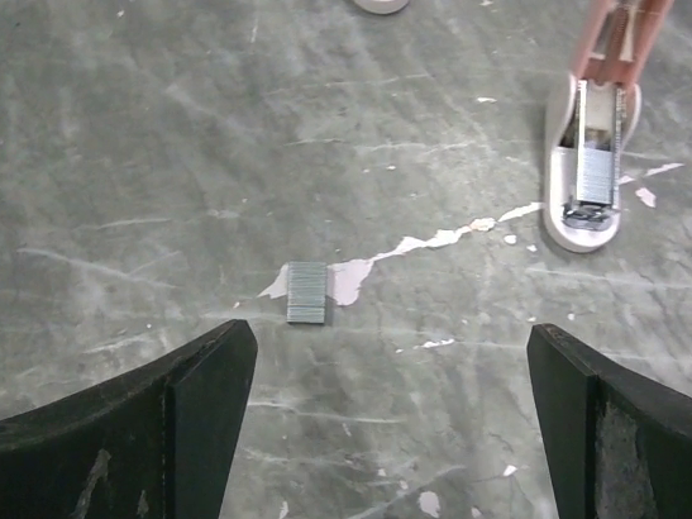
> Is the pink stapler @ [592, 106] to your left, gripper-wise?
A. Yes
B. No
B.
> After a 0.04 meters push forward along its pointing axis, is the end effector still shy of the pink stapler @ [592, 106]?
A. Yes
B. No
A.
